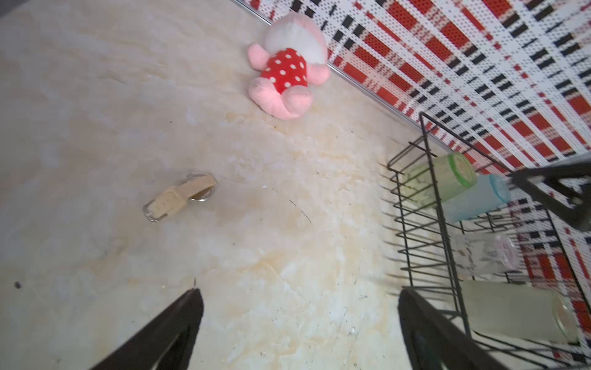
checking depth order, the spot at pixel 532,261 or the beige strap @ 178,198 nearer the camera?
the beige strap @ 178,198
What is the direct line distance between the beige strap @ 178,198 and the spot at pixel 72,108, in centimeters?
15.1 centimeters
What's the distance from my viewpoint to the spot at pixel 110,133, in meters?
0.232 meters
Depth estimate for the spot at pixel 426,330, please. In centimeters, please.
7.2 centimeters
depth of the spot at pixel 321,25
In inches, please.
18.5 inches
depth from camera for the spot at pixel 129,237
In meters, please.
0.209 meters
